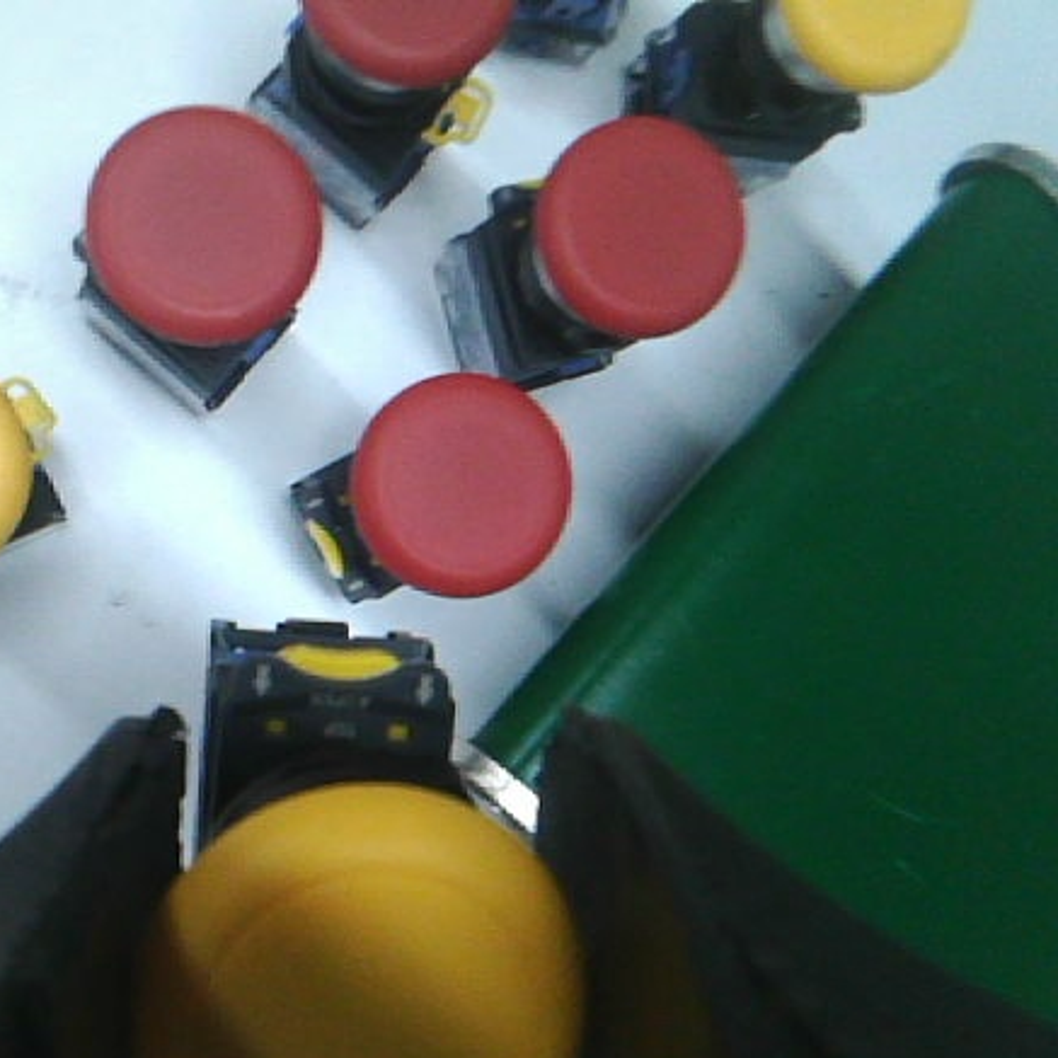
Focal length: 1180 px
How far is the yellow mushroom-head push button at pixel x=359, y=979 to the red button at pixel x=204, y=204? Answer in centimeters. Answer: 13.3
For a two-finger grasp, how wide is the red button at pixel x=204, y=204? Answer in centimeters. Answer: 3.8
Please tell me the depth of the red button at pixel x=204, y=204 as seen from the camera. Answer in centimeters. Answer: 19.2
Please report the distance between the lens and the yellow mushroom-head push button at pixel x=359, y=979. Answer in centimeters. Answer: 9.6
